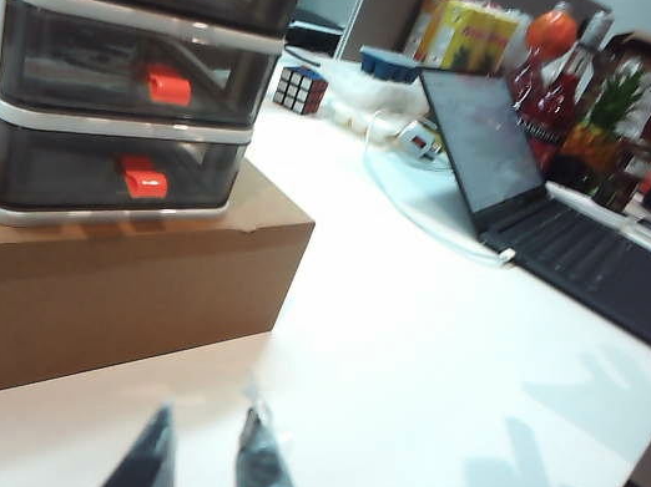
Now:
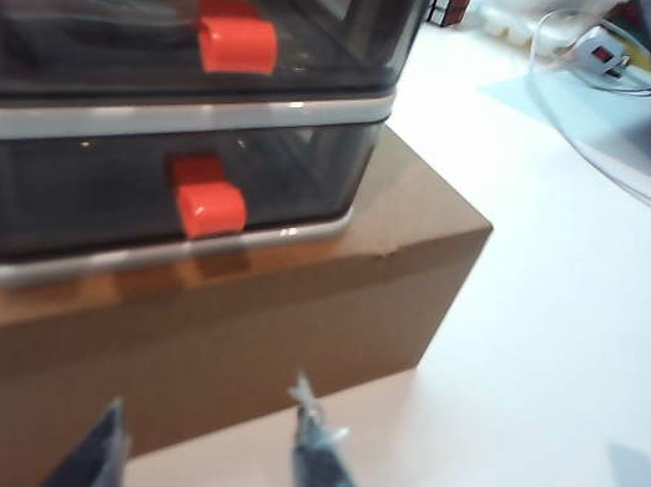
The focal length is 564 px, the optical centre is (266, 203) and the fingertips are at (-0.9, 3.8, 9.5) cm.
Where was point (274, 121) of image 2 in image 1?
[186, 137]
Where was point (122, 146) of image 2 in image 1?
[95, 145]
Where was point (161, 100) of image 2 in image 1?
[124, 118]
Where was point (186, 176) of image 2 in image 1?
[131, 166]
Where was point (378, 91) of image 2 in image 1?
[244, 127]
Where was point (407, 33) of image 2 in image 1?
[258, 98]
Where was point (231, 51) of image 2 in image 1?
[167, 93]
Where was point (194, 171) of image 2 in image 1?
[135, 164]
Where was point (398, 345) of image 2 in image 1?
[259, 305]
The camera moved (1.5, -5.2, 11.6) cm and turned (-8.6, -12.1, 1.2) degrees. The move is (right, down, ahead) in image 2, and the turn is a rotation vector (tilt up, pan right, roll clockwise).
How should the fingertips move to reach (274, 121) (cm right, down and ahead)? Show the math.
Match in image 1: (186, 137)
Lens distortion: small
With the camera's turn undone = (186, 137) rotated by (8.6, 12.1, -1.2) degrees = (303, 50)
Parallax in y = 50 - 121 = -71 px
Pixels from centre = 50 - 203 = -153 px
Depth = (focal length * move down - pixels from centre * move ahead) / parallax = (564 * (-5.2) - (-153) * 11.6) / (-71) = (-2932.8 - (-1774.8)) / (-71) = -1158 / (-71) = 16.3 cm
Right of the camera = (x - centre x) * depth / focal length = (274 - 266) * 16.3 / 564 = 0.2 cm
Down from the camera = (y - centre y) * depth / focal length = (121 - 203) * 16.3 / 564 = -2.4 cm
Offset = (right, down, depth) - fingertips = (0.2, -2.4, 16.3) - (-0.9, 3.8, 9.5) = (1.1, -6.2, 6.8) cm
Between the fingers? no
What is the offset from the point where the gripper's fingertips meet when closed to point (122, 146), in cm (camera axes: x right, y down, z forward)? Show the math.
Match in image 1: (95, 145)
Lens distortion: small
With the camera's turn undone = (95, 145) rotated by (8.6, 12.1, -1.2) degrees = (214, 64)
Parallax in x = 214 - 122 = 92 px
Pixels from centre = 214 - 266 = -52 px
Depth = (focal length * move right - pixels from centre * move ahead) / parallax = (564 * 1.5 - (-52) * 11.6) / 92 = (846 - (-603.2)) / 92 = 1449.2 / 92 = 15.8 cm
Right of the camera = (x - centre x) * depth / focal length = (122 - 266) * 15.8 / 564 = -4.0 cm
Down from the camera = (y - centre y) * depth / focal length = (146 - 203) * 15.8 / 564 = -1.6 cm
Offset = (right, down, depth) - fingertips = (-4.0, -1.6, 15.8) - (-0.9, 3.8, 9.5) = (-3.1, -5.4, 6.3) cm
Between the fingers? no
